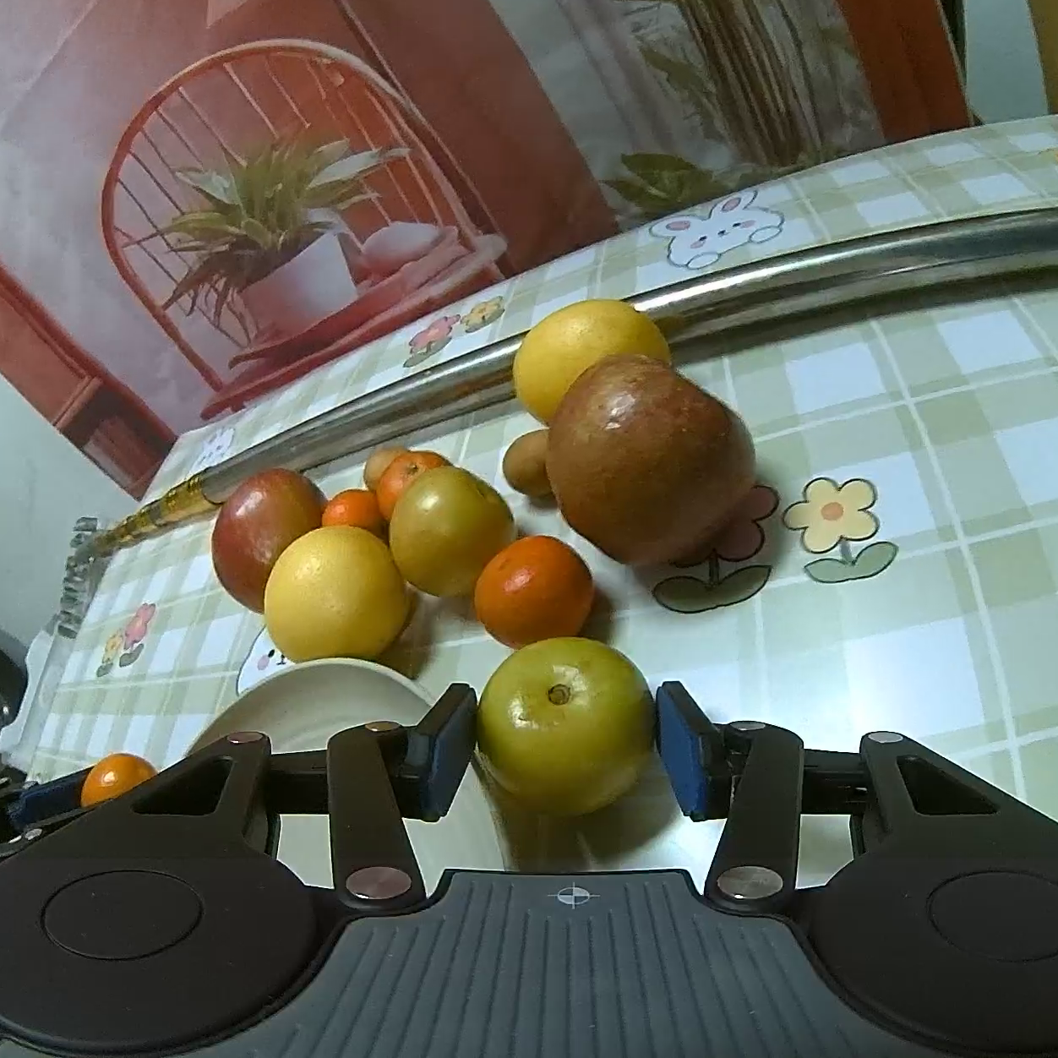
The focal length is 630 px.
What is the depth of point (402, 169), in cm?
50.7
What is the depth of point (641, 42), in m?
0.41
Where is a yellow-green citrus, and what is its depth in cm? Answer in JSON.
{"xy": [565, 725], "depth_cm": 12.7}
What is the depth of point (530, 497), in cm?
25.6
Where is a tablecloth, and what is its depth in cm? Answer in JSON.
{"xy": [1019, 549], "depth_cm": 14.6}
